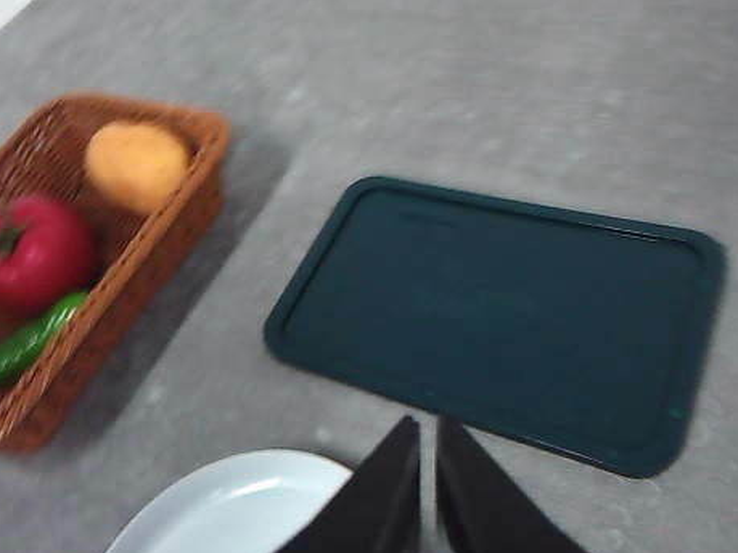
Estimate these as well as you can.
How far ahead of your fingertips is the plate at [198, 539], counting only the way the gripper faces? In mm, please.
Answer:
220 mm
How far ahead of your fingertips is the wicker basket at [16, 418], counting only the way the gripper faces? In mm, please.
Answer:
253 mm
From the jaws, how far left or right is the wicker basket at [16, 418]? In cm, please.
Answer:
left by 23.4 cm
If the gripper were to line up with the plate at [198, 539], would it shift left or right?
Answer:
left
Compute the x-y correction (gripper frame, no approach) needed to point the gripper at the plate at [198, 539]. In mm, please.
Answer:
left by 127 mm; down by 218 mm
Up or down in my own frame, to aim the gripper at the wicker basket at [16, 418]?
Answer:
down
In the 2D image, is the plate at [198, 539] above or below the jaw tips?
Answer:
below
